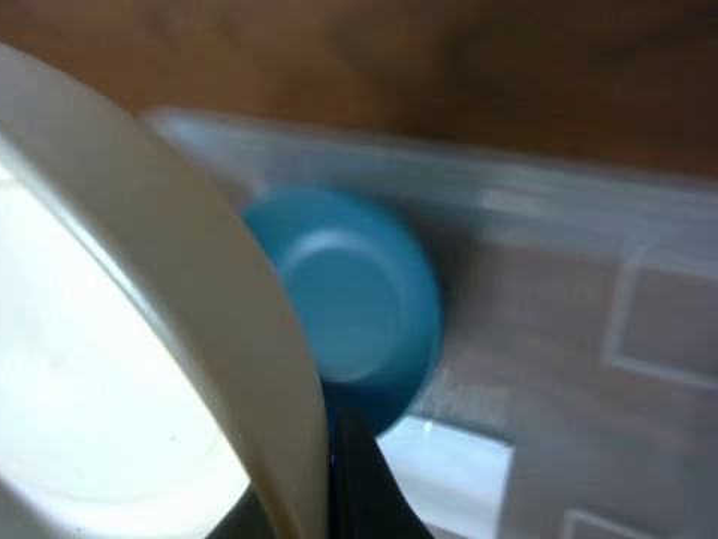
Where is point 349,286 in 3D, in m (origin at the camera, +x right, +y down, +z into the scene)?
(-0.008, 0.013, 0.369)

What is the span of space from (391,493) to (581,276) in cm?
31.0

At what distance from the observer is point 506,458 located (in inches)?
13.52

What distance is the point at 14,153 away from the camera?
5.4cm

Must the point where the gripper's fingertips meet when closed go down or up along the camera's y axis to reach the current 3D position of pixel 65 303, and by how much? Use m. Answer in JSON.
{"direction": "up", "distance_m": 0.026}

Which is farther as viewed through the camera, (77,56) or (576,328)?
(77,56)

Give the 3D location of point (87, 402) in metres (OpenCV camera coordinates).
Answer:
(-0.077, 0.038, 0.131)

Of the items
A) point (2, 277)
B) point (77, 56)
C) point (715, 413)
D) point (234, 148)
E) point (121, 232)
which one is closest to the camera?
point (121, 232)

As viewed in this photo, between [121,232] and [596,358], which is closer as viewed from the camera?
[121,232]

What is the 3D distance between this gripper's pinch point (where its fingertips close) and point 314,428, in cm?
1.8

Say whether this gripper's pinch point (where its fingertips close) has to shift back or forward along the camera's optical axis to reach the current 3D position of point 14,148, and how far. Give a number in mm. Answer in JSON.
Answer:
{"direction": "back", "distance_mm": 41}

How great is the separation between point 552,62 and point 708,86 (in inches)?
3.68

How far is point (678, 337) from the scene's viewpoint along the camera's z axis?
0.319m

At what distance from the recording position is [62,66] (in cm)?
47.7

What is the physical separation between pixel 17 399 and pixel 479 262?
29.1 cm

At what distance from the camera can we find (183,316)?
0.060 metres

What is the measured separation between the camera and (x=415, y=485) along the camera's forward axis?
1.177 ft

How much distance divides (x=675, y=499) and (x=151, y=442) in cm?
32.8

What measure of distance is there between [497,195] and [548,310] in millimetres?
87

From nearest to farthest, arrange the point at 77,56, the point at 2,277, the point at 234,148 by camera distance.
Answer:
1. the point at 2,277
2. the point at 234,148
3. the point at 77,56

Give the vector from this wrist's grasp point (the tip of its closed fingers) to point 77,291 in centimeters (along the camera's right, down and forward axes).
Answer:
(-6.6, -2.9, 2.6)

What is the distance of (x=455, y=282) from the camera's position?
358 mm

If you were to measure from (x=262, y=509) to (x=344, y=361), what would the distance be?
0.313m

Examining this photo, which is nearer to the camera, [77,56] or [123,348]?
[123,348]

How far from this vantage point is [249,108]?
16.27 inches

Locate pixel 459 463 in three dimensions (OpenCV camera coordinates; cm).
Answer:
(7.1, 13.8, 35.1)

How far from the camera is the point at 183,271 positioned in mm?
65
